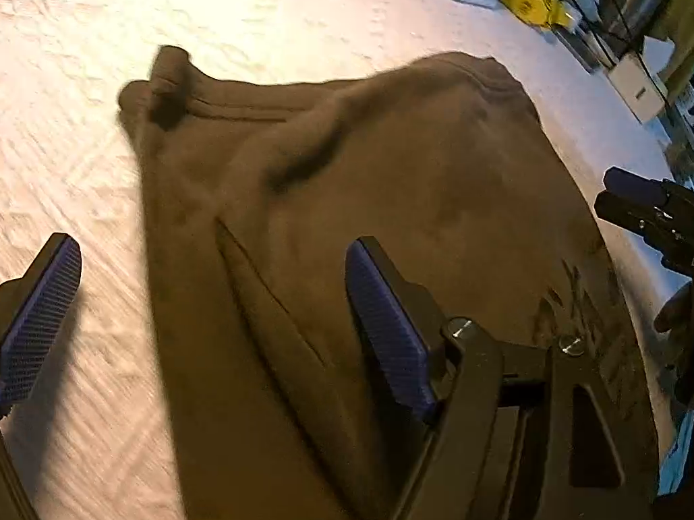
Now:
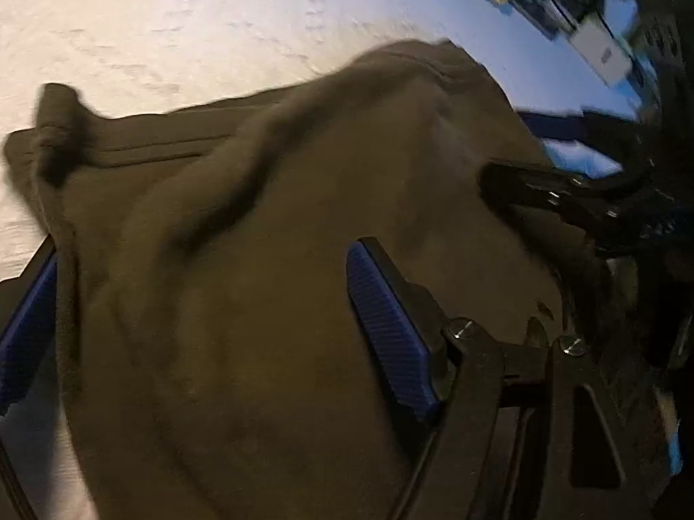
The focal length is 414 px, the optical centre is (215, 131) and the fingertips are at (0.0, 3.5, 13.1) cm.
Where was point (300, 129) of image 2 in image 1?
[366, 110]
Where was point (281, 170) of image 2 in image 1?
[348, 141]
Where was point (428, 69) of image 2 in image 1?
[472, 78]
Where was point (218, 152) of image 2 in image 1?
[299, 119]
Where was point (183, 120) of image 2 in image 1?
[271, 91]
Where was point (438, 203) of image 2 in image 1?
[471, 189]
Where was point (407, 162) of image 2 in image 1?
[448, 151]
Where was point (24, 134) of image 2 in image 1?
[140, 84]
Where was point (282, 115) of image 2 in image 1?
[352, 96]
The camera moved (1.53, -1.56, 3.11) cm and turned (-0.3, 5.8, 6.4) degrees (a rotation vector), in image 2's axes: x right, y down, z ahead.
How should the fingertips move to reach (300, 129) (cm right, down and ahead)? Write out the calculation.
Same point in image 1: (366, 110)
Lens distortion: too large to triangulate
Estimated depth ≈ 14.4 cm
Right of the camera = (x − centre x) × depth ÷ focal length = (300 − 215) × 14.4 ÷ 414 = 3.0 cm
Down from the camera = (y − centre y) × depth ÷ focal length = (129 − 131) × 14.4 ÷ 414 = -0.1 cm
Offset = (right, down, depth) − fingertips = (3.0, -0.1, 14.4) − (0.0, 3.5, 13.1) = (3.0, -3.6, 1.3) cm
Would closing now pinch that exact spot? no
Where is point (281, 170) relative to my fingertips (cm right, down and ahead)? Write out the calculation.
Same point in image 1: (348, 141)
Lens distortion: small
With the camera's turn undone = (348, 141) rotated by (0.3, -5.8, -6.4) degrees = (303, 126)
Disparity in y = 126 − 170 = -44 px
Pixels from centre = 126 − 131 = -5 px
Depth = (focal length × move down − pixels from centre × move ahead) ÷ disparity = (414 × (-1.56) − (-5) × 3.11) ÷ (-44) = (-645.84 − (-15.55)) ÷ (-44) = -630.29 ÷ (-44) = 14.3 cm
Right of the camera = (x − centre x) × depth ÷ focal length = (281 − 215) × 14.3 ÷ 414 = 2.3 cm
Down from the camera = (y − centre y) × depth ÷ focal length = (170 − 131) × 14.3 ÷ 414 = 1.3 cm
Offset = (right, down, depth) − fingertips = (2.3, 1.3, 14.3) − (0.0, 3.5, 13.1) = (2.3, -2.2, 1.2) cm
Would closing now pinch that exact spot? no
